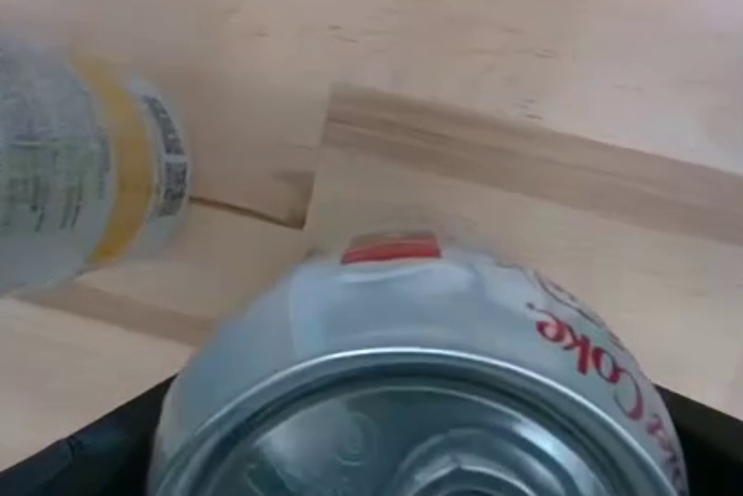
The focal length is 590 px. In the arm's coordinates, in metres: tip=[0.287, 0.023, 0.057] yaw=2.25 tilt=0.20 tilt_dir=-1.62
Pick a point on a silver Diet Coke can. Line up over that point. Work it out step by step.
Silver Diet Coke can: pixel (417, 471)
Where the gripper would land: (416, 393)
Offset right in the picture ≈ 0.003 m
Offset up in the picture ≈ 0.007 m (as if seen from straight overhead; perspective puts the point's pixel below the landing spot)
Picture right, in the arm's axes = (cos(yaw), sin(yaw)) = (cos(2.25), sin(2.25)) = (-0.628, 0.778)
Picture up, in the arm's axes = (-sin(yaw), cos(yaw)) = (-0.778, -0.628)
Move = offset right × picture right + offset up × picture up = 0.003 × (-0.628, 0.778) + 0.007 × (-0.778, -0.628) = (-0.007, -0.002) m
Target = tip + move = (0.287, 0.023) + (-0.007, -0.002) = (0.280, 0.021) m
Length of the move = √((-0.007)² + (-0.002)²) = 0.007 m
Lined up to begin with (within 0.02 m)? 0.007 < 0.02, so yes
